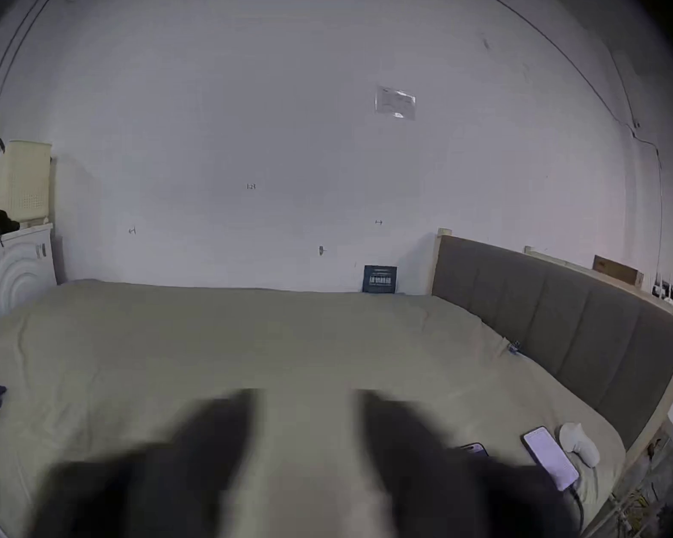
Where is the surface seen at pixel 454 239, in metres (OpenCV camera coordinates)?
(0.553, -0.140, 1.055)

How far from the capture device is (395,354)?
60.8 cm

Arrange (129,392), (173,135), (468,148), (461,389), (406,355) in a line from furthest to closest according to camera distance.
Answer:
(468,148), (173,135), (406,355), (461,389), (129,392)

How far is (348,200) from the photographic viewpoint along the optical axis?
1.121 m

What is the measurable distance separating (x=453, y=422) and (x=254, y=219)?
1050 millimetres

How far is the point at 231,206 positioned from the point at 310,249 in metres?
0.423

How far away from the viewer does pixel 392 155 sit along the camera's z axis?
1.106 metres

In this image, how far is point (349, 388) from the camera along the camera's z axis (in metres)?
0.468

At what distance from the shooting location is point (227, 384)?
42.3cm

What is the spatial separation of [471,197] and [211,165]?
136.3 centimetres

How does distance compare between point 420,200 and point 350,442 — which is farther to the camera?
point 420,200

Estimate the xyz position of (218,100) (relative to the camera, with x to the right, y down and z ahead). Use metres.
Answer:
(-0.530, -0.815, 0.884)

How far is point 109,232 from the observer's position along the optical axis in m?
0.902

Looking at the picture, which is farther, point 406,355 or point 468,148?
point 468,148

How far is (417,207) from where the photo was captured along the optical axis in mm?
1187

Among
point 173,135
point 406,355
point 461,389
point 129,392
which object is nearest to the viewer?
point 129,392

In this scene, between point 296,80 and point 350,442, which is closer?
point 350,442

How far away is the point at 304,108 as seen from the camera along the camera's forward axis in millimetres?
978

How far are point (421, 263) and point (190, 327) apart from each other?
1111mm

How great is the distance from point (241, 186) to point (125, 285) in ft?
2.587

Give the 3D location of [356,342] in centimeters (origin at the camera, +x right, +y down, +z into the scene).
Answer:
(6.0, 20.6, 66.4)

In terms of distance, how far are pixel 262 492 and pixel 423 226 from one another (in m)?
1.250

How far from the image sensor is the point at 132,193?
35.18 inches
